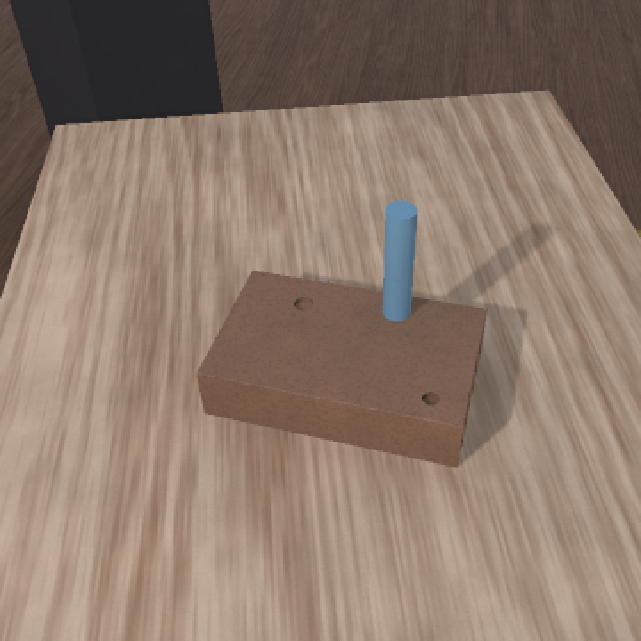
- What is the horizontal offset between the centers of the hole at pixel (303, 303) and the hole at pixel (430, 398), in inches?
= 3.7
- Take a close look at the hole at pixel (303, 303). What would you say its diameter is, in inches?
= 0.4
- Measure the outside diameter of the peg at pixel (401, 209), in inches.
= 0.6
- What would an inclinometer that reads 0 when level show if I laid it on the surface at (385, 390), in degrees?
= 0
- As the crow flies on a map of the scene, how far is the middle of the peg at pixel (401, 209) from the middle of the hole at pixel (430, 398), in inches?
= 2.5
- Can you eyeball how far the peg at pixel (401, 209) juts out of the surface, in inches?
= 2.6
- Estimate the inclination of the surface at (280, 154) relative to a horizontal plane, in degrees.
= 0
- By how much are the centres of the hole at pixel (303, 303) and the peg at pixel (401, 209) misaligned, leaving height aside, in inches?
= 2.0
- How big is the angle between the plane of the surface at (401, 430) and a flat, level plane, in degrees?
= 90
